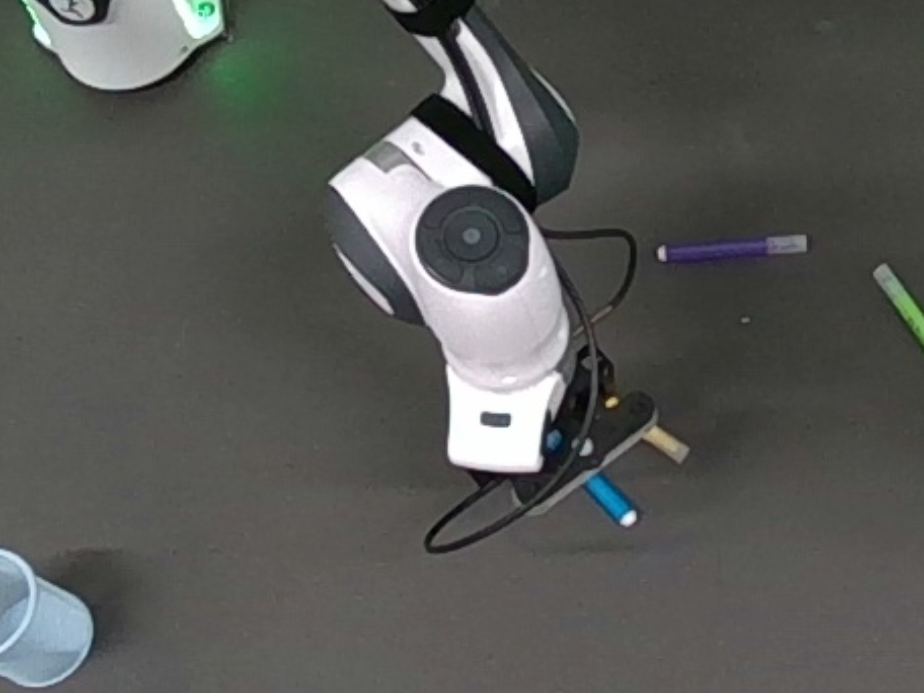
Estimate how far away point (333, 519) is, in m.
1.110
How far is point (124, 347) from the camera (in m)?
1.172
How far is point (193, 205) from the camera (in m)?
1.220
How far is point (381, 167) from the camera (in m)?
0.829
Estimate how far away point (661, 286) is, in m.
1.171
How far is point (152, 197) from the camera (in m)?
1.223
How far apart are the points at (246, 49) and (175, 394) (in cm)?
36.5
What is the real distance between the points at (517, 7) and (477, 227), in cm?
57.6
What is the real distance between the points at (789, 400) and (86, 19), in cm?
71.3
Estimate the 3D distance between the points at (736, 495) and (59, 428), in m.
0.589
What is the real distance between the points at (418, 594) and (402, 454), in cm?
12.4
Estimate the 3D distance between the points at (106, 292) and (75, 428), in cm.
13.2
